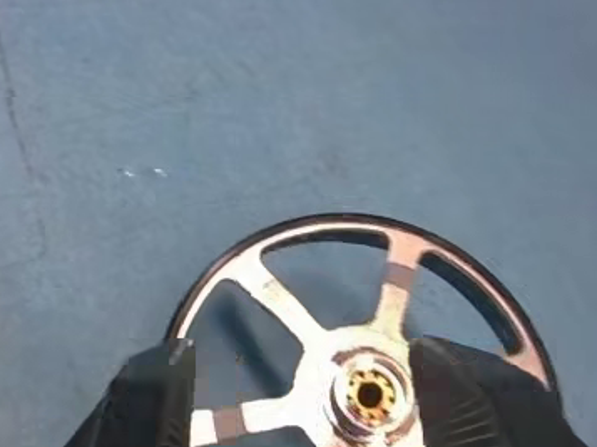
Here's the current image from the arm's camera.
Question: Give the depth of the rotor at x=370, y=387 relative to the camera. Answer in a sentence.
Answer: From the lens, the rotor at x=370, y=387 is about 0.131 metres away.

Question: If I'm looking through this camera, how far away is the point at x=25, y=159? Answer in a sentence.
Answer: Looking through the camera, the point at x=25, y=159 is about 0.169 metres away.

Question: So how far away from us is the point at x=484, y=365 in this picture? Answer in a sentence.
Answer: The depth of the point at x=484, y=365 is 0.085 metres.

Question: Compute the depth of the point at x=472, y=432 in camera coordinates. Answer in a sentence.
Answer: The camera's distance to the point at x=472, y=432 comes out to 0.079 metres.

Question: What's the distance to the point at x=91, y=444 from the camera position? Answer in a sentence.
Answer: The point at x=91, y=444 appears at a camera distance of 0.068 metres.

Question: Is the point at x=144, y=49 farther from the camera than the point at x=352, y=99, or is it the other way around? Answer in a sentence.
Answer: For the point at x=144, y=49 versus the point at x=352, y=99, the deeper object is the point at x=352, y=99.

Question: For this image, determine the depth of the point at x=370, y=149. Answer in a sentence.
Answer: As far as I can tell, the point at x=370, y=149 is 0.233 metres from the camera.

